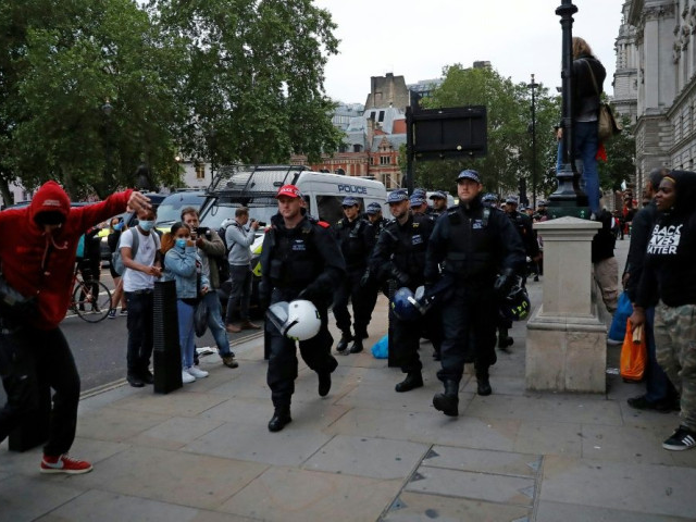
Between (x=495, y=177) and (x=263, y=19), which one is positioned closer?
(x=263, y=19)

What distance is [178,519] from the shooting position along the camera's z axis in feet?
11.7

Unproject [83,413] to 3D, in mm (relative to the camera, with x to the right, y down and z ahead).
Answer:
(-2304, 1329, 5635)

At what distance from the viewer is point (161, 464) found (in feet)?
14.4

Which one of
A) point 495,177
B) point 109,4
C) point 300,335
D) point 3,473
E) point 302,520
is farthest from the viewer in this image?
point 495,177

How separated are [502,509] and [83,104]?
3297cm

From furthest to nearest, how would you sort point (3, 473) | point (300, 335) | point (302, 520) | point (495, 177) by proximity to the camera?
point (495, 177) > point (300, 335) > point (3, 473) > point (302, 520)

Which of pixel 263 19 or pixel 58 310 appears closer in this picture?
pixel 58 310

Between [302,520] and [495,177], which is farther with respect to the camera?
[495,177]

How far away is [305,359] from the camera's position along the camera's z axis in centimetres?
571

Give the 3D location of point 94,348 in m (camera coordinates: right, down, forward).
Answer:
(-3.49, 1.20, 8.90)

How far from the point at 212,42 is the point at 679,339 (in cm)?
3944

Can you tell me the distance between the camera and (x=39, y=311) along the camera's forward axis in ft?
13.1

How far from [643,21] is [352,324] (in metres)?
56.5

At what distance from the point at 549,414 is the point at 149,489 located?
3.13 m

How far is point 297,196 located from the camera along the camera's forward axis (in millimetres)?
5437

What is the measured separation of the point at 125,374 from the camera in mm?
7458

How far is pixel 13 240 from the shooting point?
3961 mm

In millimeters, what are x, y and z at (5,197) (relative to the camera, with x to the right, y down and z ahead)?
(-20716, -3854, 39120)

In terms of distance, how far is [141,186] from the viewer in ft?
37.7

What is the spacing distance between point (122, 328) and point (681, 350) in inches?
331

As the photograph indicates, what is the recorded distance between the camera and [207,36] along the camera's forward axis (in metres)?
40.1

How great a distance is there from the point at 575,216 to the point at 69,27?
34513 millimetres
